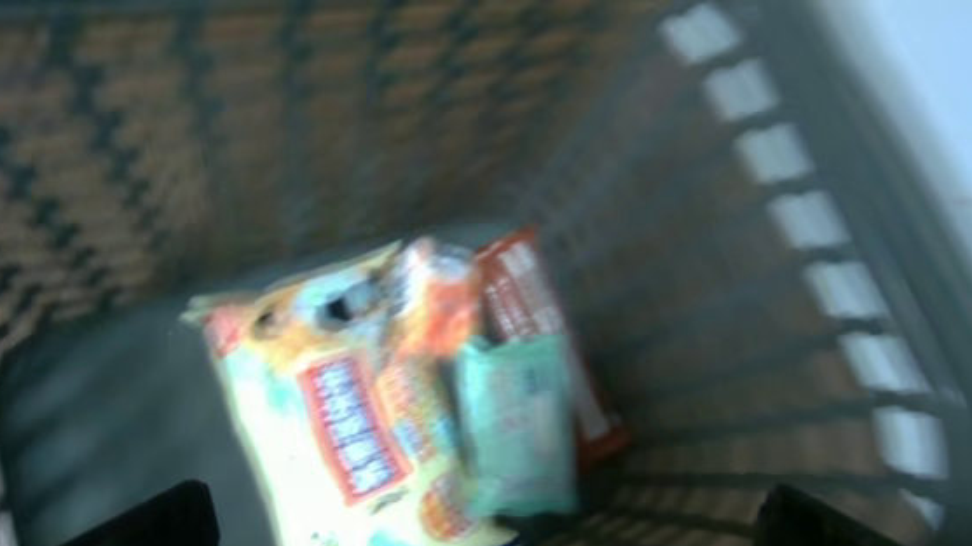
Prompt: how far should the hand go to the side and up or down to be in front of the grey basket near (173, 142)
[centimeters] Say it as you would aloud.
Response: Left: thirteen centimetres and up: three centimetres.

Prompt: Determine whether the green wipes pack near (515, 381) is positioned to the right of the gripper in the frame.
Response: Yes.

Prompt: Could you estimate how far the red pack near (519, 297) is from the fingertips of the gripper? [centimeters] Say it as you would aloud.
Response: Thirty-three centimetres.

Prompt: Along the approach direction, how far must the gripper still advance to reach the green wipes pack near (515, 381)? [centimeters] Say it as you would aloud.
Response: Twenty-five centimetres.

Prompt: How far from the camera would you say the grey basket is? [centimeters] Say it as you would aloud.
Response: Twenty-four centimetres.

